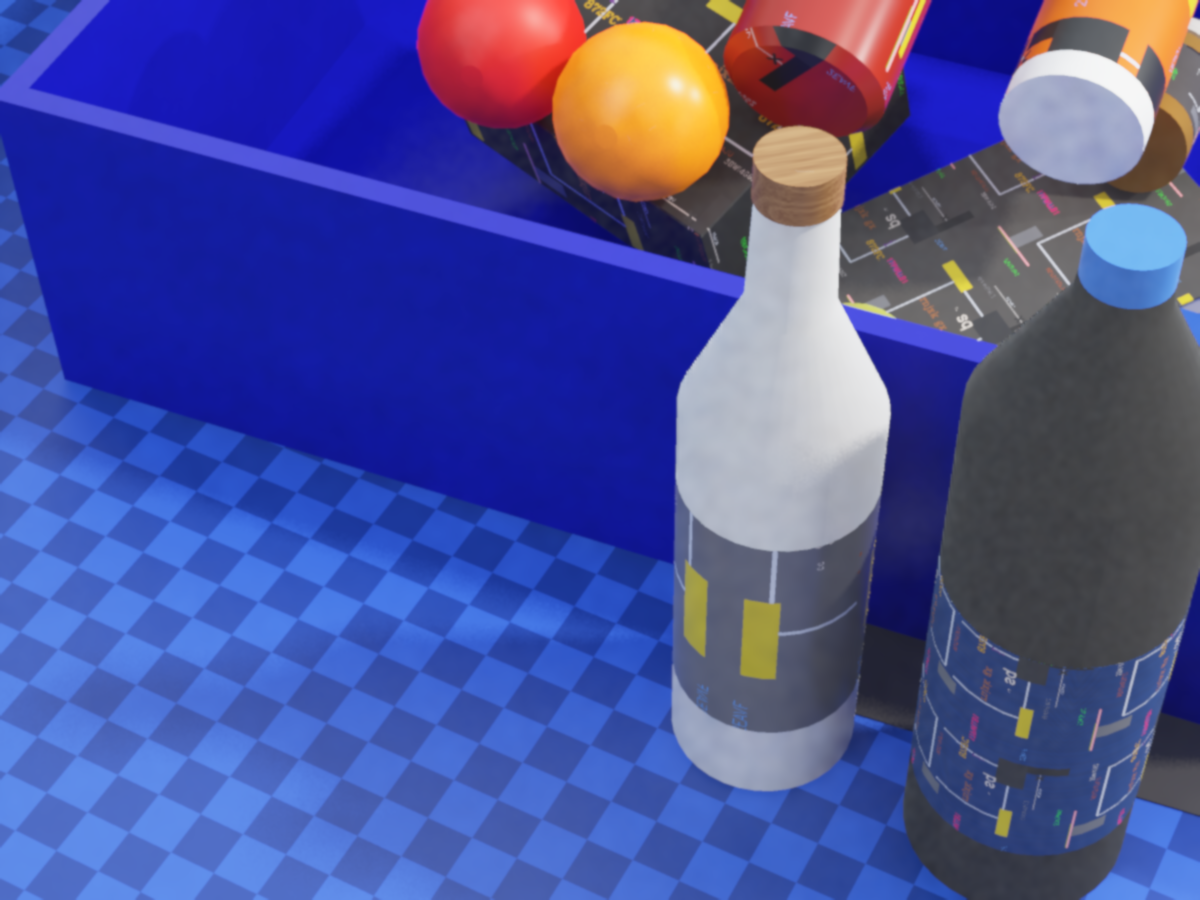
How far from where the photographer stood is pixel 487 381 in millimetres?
973

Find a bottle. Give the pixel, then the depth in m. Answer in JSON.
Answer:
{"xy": [777, 494], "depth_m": 0.797}

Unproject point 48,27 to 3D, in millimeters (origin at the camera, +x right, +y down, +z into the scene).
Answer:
(-311, -238, 1287)

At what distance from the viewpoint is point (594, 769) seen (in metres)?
0.938

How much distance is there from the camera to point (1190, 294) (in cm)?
101.2

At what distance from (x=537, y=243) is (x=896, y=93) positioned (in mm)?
265

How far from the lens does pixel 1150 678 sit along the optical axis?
31.29 inches

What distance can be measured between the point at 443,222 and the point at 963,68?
437 millimetres

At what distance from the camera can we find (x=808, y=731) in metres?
0.904

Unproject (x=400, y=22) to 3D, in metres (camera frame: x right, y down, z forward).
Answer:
(-0.112, -0.239, 1.280)

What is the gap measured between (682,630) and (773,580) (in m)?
0.069

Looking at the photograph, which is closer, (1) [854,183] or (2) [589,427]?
(2) [589,427]

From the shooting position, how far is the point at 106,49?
3.364 ft

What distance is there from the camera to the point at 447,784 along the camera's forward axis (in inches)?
36.77

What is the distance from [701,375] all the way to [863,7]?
0.834ft

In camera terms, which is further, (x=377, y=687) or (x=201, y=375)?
(x=201, y=375)

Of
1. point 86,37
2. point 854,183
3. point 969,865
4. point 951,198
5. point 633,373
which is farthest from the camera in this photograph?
point 854,183

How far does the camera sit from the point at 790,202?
729mm
